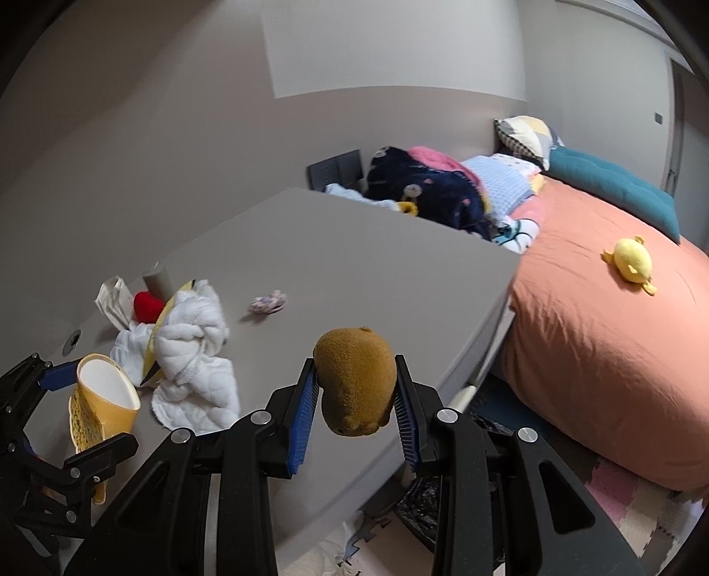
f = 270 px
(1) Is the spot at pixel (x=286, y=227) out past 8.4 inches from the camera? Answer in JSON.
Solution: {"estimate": true}
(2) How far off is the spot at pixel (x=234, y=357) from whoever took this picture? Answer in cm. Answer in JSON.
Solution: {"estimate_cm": 24.5}
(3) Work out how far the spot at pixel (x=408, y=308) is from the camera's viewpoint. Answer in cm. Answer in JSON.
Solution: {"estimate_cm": 26.7}
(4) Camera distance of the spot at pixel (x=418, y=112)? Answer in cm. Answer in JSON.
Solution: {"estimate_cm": 76.6}
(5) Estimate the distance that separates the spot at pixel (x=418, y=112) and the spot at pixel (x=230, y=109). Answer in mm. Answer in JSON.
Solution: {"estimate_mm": 657}
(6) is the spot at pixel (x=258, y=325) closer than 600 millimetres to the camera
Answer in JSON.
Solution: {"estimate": true}
